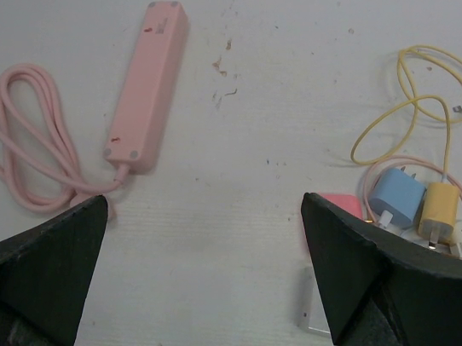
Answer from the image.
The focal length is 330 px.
Operator: hey, in this photo is the pink power strip near (135, 135) on the left or right side of the blue charger plug near (397, 196)?
Robot: left
Operator: The pink power strip near (135, 135) narrower than 0.026 meters?
Robot: no
Operator: Measured from the camera's view, what's the offset of the pink power strip near (135, 135) from the yellow plug near (438, 217) in left/right, up/down and forward/back? Give it in metres.
Robot: 0.283 meters to the left, 0.077 meters up, 0.018 meters forward
